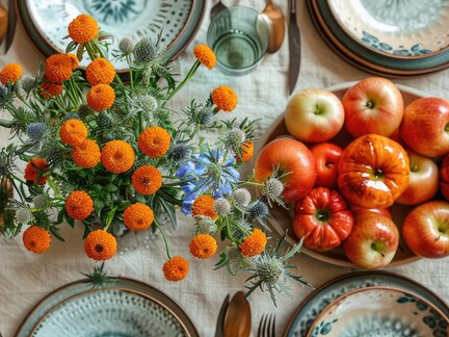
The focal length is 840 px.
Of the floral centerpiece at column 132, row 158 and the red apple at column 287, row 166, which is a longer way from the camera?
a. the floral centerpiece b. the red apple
b
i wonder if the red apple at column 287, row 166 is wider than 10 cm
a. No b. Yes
a
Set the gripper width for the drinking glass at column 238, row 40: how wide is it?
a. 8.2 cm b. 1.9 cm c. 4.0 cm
a
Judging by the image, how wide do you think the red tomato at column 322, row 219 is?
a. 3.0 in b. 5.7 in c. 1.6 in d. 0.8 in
a
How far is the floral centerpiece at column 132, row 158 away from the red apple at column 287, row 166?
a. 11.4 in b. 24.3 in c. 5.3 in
a
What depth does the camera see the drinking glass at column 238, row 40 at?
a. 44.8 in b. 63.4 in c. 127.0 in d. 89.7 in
a
